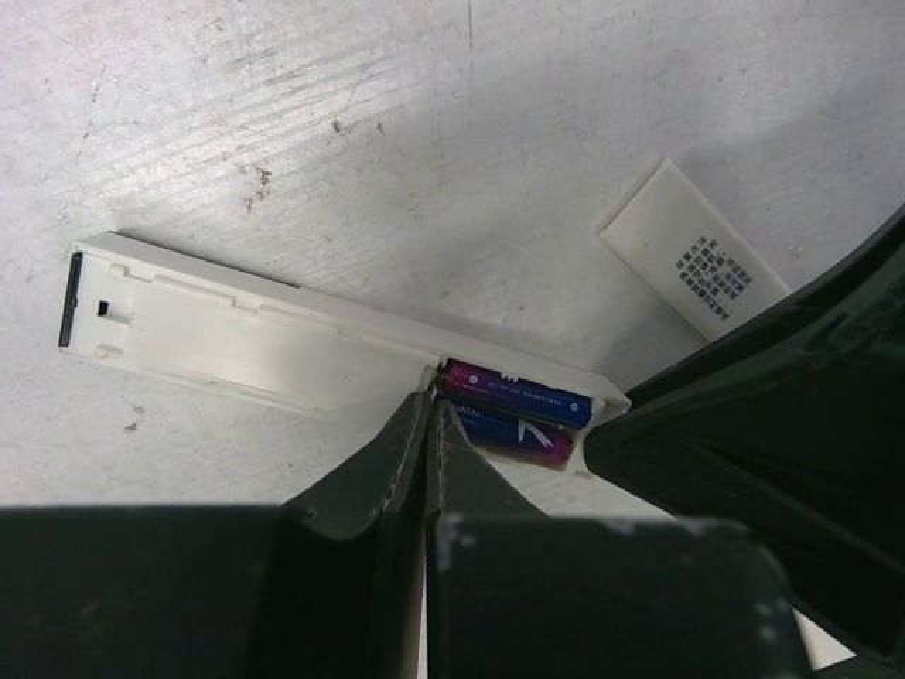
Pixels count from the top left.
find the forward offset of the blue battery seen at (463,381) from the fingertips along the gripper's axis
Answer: 6 mm
